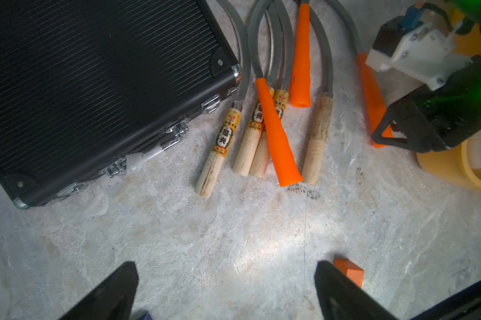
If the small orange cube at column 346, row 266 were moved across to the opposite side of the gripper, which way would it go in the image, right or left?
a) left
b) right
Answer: a
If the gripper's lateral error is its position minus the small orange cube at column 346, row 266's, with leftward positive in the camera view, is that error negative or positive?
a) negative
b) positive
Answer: b
